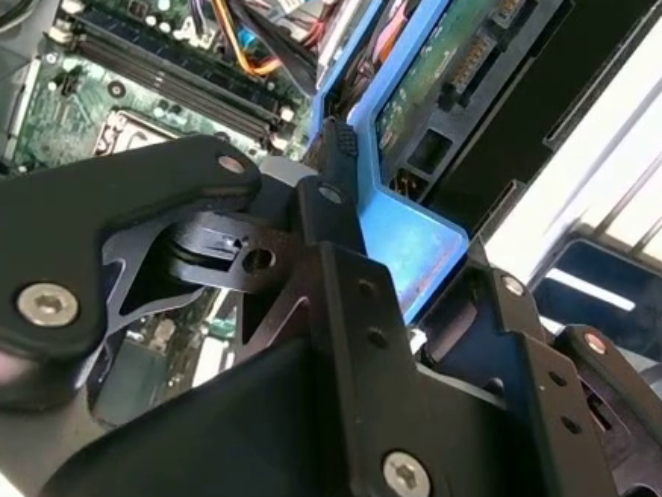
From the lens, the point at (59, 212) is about 8.0 cm away.
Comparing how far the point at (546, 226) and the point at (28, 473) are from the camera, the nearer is the point at (28, 473).
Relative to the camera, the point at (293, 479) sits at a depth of 6.6 cm.
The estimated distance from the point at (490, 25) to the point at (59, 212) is 8.6 cm.
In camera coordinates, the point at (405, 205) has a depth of 12.3 cm.
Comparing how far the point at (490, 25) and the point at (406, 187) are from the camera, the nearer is the point at (490, 25).
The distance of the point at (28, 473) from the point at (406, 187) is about 9.7 cm.
